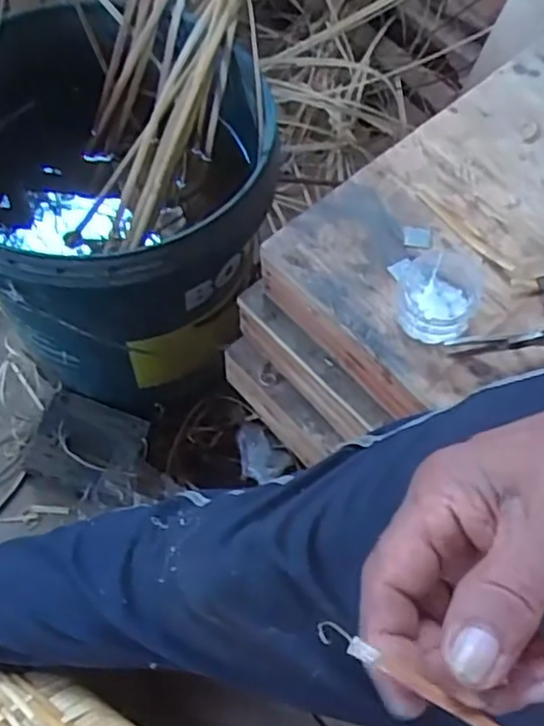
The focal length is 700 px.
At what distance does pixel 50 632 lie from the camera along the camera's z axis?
0.52 meters

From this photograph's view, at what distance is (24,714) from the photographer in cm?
53.2

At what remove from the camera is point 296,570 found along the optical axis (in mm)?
401

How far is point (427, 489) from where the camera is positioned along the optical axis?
9.21 inches

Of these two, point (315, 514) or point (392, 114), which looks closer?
point (315, 514)

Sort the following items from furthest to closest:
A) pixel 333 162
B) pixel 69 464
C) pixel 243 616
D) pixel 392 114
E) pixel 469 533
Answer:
pixel 392 114
pixel 333 162
pixel 69 464
pixel 243 616
pixel 469 533

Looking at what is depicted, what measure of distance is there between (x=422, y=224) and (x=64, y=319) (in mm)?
296

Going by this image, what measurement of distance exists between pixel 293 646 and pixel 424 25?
0.97 metres

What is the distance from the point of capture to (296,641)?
1.354ft

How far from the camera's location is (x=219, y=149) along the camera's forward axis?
68.2cm

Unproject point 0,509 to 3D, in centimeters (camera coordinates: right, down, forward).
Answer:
(-29.2, 15.8, 74.4)

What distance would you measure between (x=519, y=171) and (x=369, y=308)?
0.18 m

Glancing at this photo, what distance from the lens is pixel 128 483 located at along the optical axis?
71.1 cm

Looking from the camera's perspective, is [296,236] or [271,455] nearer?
[296,236]

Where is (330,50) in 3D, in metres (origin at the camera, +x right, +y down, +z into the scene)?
(0.083, -0.440, 1.009)

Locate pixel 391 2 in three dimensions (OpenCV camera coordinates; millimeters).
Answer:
(167, -503, 1005)

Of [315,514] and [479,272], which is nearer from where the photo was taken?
[315,514]

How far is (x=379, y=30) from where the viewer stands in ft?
3.48

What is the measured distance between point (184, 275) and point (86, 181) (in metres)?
0.25

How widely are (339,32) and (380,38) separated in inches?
2.99

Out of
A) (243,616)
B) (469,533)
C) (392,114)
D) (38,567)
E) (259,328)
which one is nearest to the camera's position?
(469,533)

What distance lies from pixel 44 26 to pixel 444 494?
620 millimetres

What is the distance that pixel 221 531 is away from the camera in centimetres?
43.0
